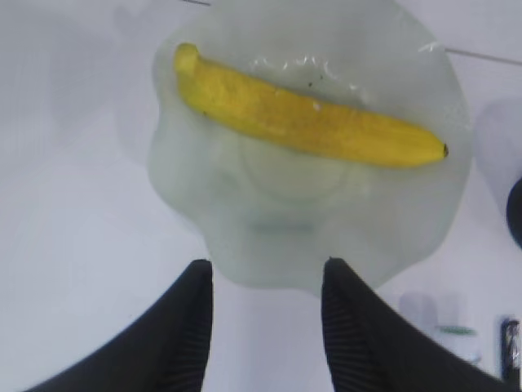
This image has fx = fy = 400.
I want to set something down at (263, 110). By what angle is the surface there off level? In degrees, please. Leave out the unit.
3
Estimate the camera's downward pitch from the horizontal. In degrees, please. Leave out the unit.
76
